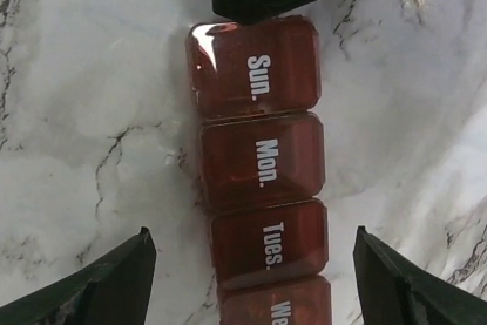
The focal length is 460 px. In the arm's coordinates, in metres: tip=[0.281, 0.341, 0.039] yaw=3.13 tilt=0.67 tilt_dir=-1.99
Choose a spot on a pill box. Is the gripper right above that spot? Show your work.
Pill box: at (258, 153)
Going straight down, the gripper lands at: (250, 245)
Error right in the image ~ 0.003 m
Error up in the image ~ 0.030 m
Image right, in the arm's axes = (cos(yaw), sin(yaw)) = (cos(3.13), sin(3.13)) = (-1.000, 0.012)
Image up, in the arm's axes = (-sin(yaw), cos(yaw)) = (-0.012, -1.000)
Move = error right * image right + error up * image up = 0.003 * (-1.000, 0.012) + 0.030 * (-0.012, -1.000) = (-0.003, -0.030) m
Goal = tip + move = (0.281, 0.341) + (-0.003, -0.030) = (0.278, 0.311) m
Distance to move = sqrt((-0.003)**2 + (-0.030)**2) = 0.030 m
Lined up (within 0.02 m)? 0.030 >= 0.02, so no
